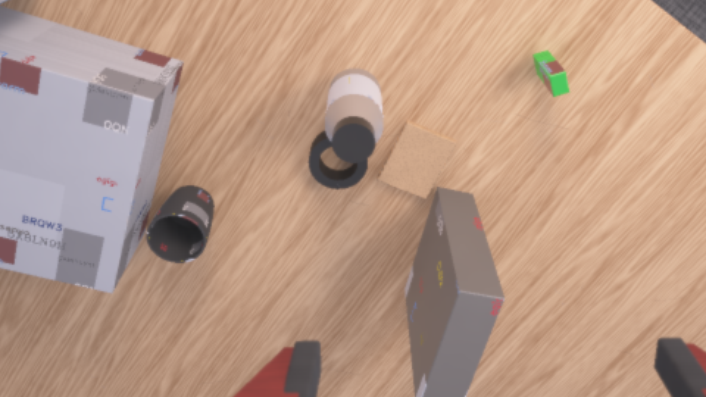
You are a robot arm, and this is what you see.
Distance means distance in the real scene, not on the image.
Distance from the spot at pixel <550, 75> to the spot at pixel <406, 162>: 146 mm
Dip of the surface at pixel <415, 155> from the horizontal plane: 0°
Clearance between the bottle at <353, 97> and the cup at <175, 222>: 131 mm
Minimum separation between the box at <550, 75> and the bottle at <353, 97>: 126 mm
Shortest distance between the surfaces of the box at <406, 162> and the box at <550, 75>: 87 mm
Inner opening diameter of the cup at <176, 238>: 43 mm
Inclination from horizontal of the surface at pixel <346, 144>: 0°
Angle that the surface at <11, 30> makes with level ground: 90°
